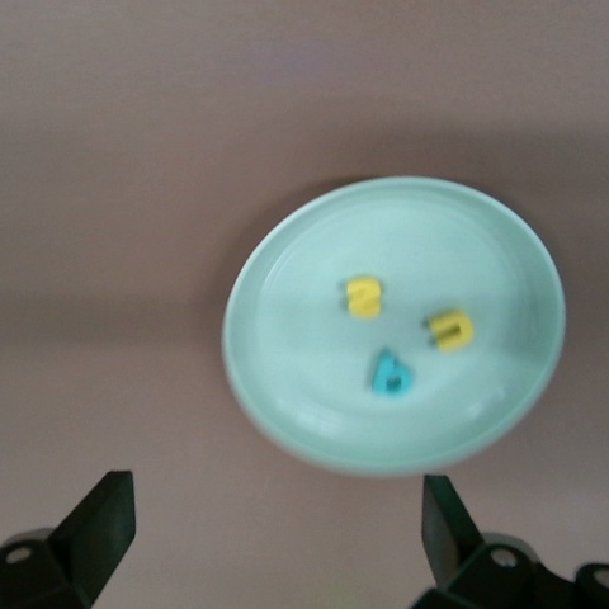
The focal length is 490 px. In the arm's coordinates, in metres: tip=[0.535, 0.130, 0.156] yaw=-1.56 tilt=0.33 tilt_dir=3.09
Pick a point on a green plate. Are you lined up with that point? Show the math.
Green plate: at (287, 330)
Where the gripper would land: (299, 301)
Gap right in the image ≈ -0.008 m
Gap up in the image ≈ -0.020 m
Image right, in the arm's axes = (cos(yaw), sin(yaw)) = (cos(-1.56), sin(-1.56)) = (0.011, -1.000)
Image up, in the arm's axes = (-sin(yaw), cos(yaw)) = (1.000, 0.011)
Move = gap right × image right + gap up × image up = -0.008 × (0.011, -1.000) + (-0.020) × (1.000, 0.011) = (-0.020, 0.008) m
Target = tip + move = (0.535, 0.130) + (-0.020, 0.008) = (0.515, 0.138) m
Distance to move = √((-0.020)² + 0.008²) = 0.022 m
Lined up (within 0.02 m)? 0.022 ≥ 0.02, so no
